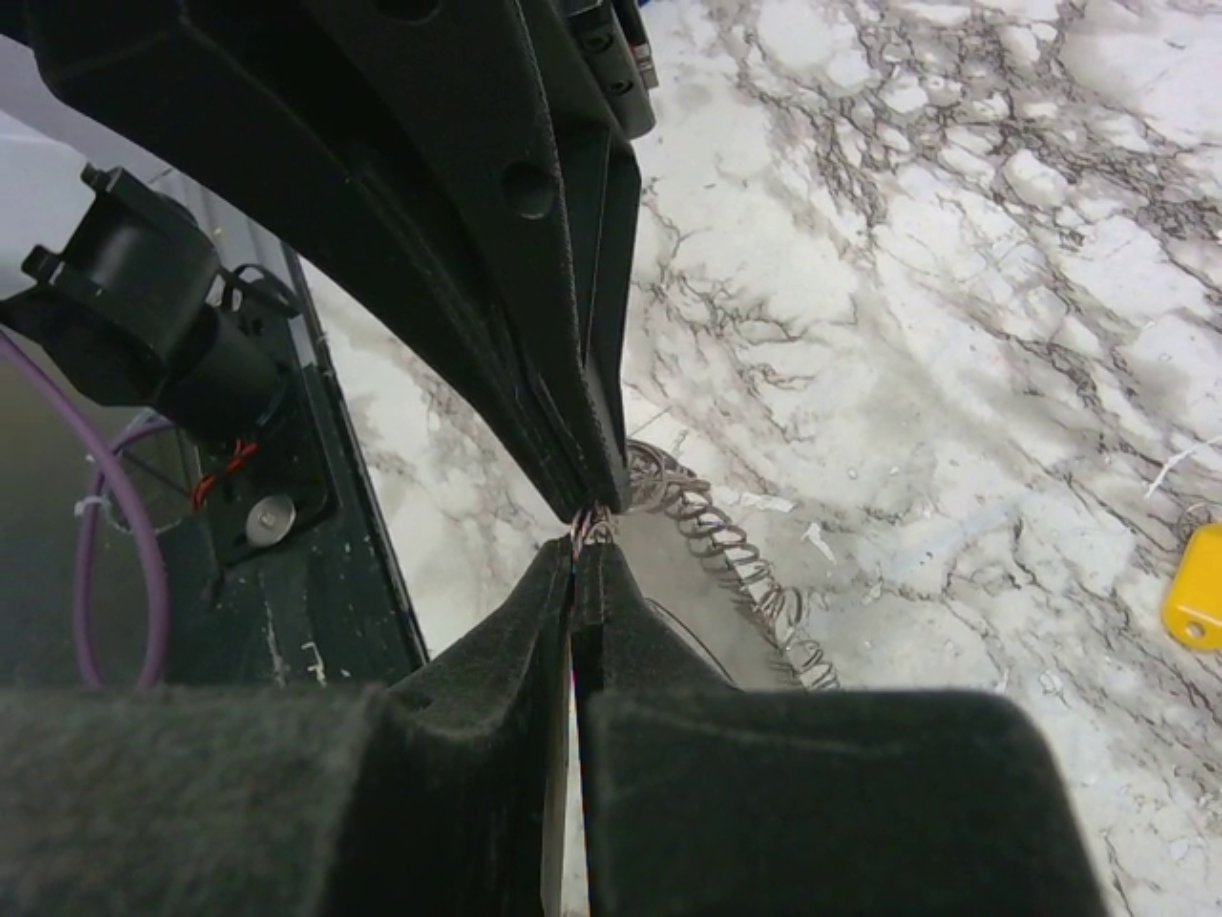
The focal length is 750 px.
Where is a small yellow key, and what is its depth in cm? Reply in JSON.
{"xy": [1194, 600], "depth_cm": 26.1}
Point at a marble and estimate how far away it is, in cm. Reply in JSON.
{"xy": [927, 323], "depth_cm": 34.6}
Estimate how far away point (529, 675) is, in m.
0.081
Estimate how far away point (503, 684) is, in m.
0.078
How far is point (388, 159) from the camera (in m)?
0.107
